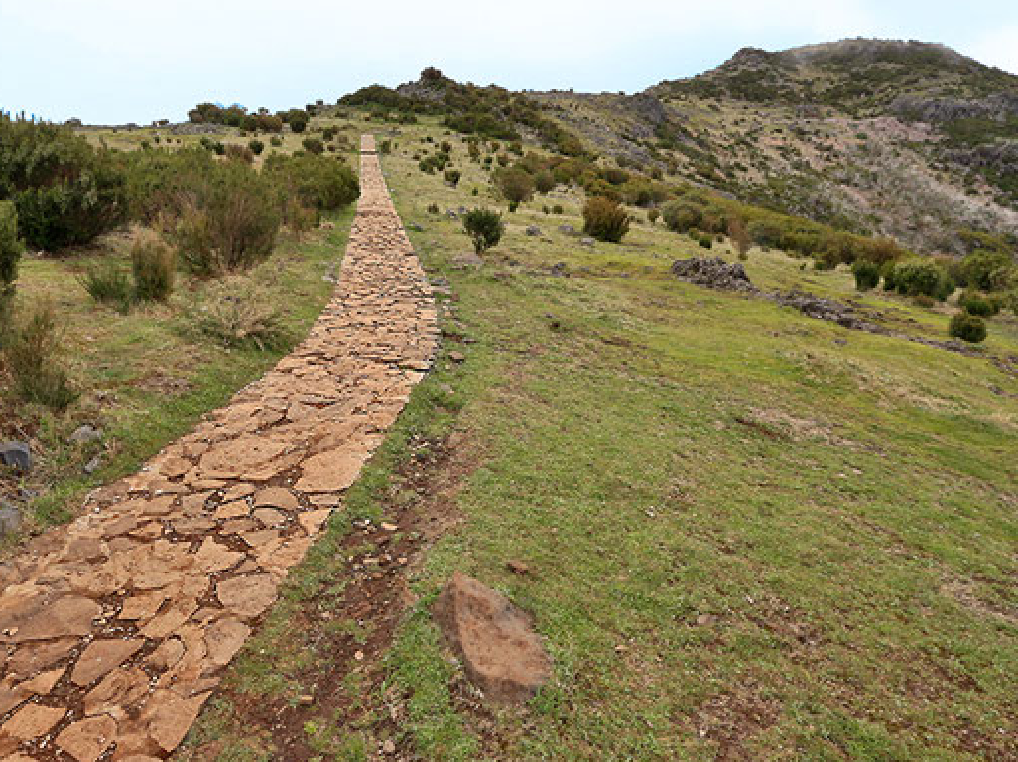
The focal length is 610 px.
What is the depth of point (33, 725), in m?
2.569
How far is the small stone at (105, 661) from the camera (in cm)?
292.2
